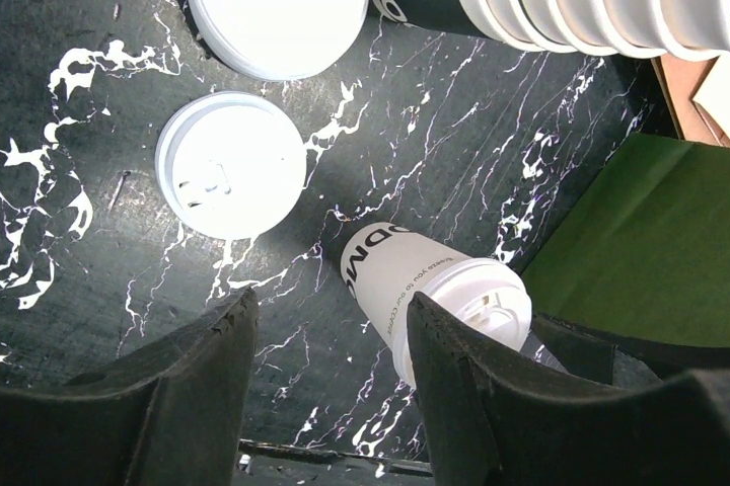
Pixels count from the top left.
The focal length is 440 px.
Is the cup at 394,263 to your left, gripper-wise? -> Nope
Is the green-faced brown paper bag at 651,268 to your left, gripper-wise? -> Nope
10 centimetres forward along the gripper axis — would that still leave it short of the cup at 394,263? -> Nope
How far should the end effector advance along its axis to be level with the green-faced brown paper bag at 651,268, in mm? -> 125 millimetres from the fingertips.
